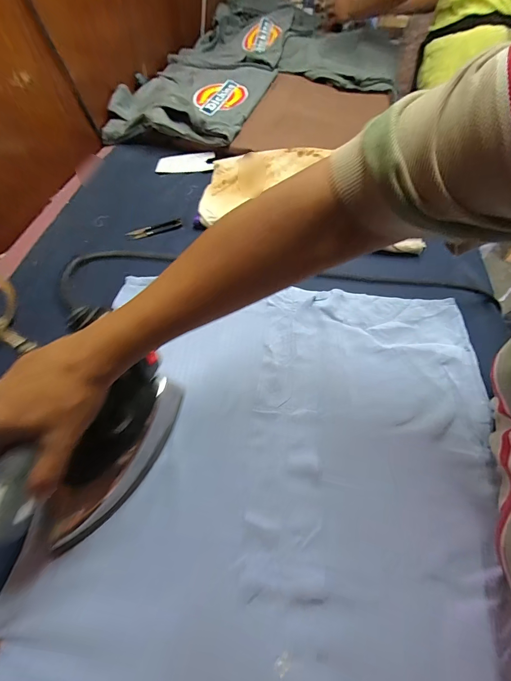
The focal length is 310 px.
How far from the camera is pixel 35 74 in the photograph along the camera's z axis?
55.5cm

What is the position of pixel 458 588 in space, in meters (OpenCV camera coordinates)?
(0.187, 0.228, 0.282)

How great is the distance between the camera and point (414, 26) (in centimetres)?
184.0

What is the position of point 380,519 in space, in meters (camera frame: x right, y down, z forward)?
(0.127, 0.181, 0.310)

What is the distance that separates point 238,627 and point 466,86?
40.9 centimetres

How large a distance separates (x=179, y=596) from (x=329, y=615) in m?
0.134

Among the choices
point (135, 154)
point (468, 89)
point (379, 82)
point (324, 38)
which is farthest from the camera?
point (324, 38)

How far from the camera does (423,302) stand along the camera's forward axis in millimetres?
475

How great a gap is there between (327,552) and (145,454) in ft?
0.688

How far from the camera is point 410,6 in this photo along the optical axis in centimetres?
102.5

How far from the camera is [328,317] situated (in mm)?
452

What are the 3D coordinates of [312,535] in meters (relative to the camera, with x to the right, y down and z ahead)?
(0.057, 0.194, 0.305)

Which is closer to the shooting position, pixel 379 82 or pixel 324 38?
pixel 379 82

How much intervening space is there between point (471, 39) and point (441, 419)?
1.144 metres

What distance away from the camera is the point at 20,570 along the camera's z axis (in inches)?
10.95

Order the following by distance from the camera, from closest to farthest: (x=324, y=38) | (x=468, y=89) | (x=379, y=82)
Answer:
(x=468, y=89), (x=379, y=82), (x=324, y=38)

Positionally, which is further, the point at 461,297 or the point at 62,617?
the point at 461,297

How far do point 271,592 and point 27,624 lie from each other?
20.9cm

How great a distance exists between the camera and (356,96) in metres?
0.905

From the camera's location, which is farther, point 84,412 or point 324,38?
point 324,38

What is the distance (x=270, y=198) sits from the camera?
0.209 meters

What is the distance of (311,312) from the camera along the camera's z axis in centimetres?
45.4

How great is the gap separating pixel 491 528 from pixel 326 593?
0.180m
